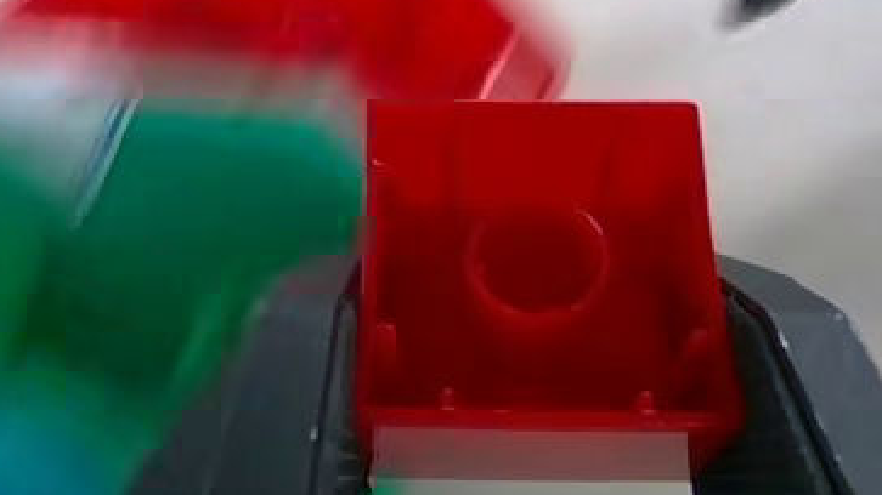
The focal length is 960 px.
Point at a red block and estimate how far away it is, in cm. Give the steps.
Location: (543, 336)
Endpoints: (363, 291), (720, 291)
Size in pixels = 720 − 363 = 357 px
True size ≈ 3.2 cm
Depth = focal length × true size / size in pixels = 960 × 3.2 / 357 = 8.6 cm
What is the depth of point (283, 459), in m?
0.064
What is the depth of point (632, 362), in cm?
8.8
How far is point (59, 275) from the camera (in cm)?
24.7
